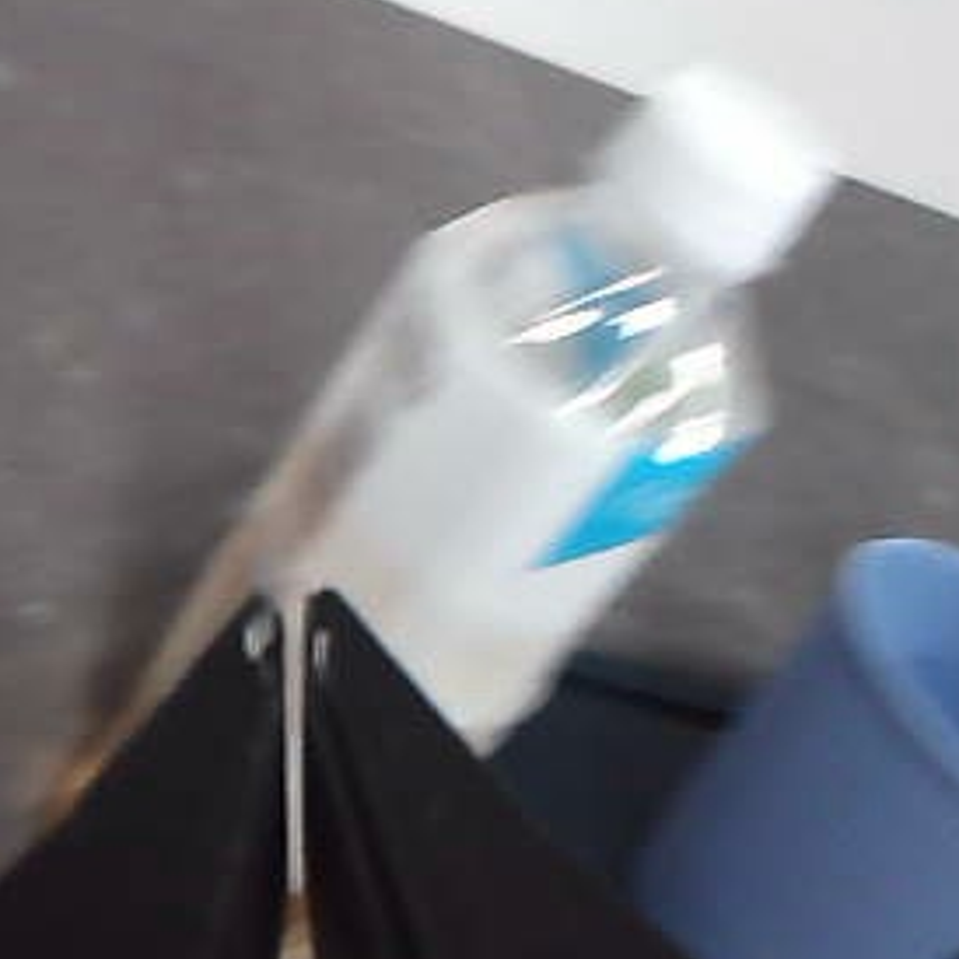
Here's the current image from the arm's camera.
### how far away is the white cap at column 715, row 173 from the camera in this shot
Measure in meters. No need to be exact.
0.23 m

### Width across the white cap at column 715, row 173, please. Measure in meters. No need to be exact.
0.03 m

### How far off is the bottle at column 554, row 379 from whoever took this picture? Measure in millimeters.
241 mm

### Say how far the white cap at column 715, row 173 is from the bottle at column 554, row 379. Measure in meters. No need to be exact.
0.04 m

